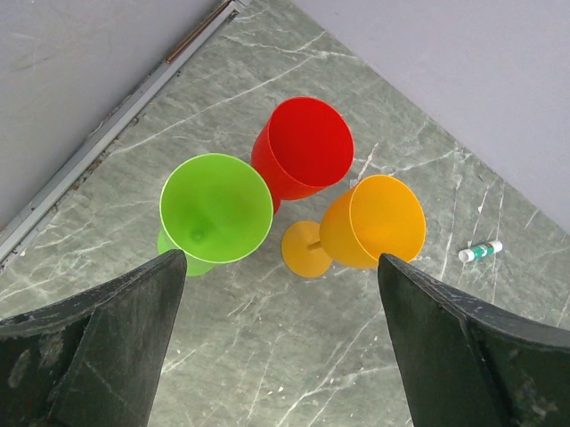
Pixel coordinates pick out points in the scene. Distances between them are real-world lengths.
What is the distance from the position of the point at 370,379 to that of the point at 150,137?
407 millimetres

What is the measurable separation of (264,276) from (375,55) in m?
0.394

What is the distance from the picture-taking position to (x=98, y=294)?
9.7cm

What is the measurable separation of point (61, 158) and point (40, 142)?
0.200 feet

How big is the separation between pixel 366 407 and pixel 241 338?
0.185 m

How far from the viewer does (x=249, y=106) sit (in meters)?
0.473

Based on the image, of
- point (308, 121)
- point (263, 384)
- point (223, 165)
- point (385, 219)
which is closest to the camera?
point (223, 165)

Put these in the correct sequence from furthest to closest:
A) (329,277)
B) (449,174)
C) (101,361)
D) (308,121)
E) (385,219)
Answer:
(449,174), (329,277), (385,219), (308,121), (101,361)

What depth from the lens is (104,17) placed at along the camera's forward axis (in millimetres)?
299

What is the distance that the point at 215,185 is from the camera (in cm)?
29.8

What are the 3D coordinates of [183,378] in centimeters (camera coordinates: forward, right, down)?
(36.7, -10.6, 17.3)

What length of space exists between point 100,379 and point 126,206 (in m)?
0.333

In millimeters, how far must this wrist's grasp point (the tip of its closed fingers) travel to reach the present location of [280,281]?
289

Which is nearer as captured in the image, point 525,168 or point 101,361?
point 101,361

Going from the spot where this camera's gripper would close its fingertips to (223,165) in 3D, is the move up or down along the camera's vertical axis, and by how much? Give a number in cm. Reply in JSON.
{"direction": "up", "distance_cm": 5.8}

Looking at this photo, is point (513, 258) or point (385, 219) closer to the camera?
point (385, 219)

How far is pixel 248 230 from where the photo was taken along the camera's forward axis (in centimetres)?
30.0

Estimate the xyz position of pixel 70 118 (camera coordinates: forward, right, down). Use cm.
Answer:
(35.0, -21.6, -9.9)

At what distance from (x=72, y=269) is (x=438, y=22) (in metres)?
0.543

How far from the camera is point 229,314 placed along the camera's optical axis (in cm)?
39.9

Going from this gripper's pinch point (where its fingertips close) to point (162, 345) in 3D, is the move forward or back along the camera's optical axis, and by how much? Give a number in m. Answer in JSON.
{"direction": "back", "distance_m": 0.025}

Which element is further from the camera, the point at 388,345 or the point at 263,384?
the point at 388,345

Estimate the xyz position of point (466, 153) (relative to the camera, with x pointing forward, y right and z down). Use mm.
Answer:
(610, 321, -110)

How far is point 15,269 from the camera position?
335 mm

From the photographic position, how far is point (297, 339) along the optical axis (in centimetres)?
42.2

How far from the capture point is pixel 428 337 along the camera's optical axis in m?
0.095

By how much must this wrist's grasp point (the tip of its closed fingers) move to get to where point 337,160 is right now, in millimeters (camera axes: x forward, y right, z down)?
(176, 48, -70)
